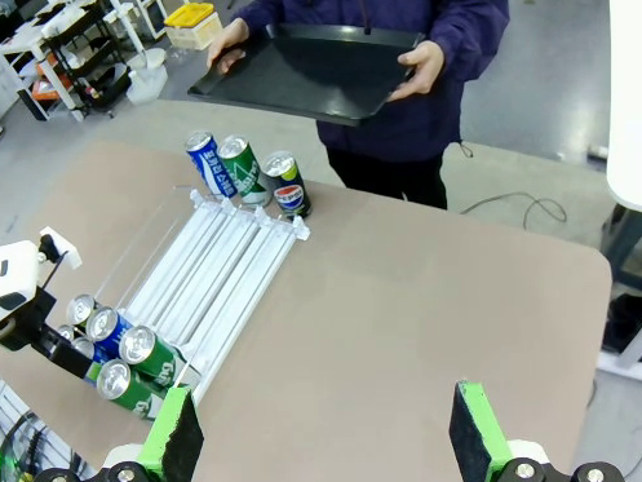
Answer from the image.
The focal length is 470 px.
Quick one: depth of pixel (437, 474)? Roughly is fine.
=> 0.5 metres
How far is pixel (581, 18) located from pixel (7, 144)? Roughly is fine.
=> 4.2 metres
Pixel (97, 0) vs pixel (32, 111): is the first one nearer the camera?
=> Yes
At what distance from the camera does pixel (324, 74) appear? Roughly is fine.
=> 0.7 metres
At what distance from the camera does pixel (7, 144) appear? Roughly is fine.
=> 3.1 metres
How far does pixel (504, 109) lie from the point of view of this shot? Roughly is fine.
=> 2.1 metres
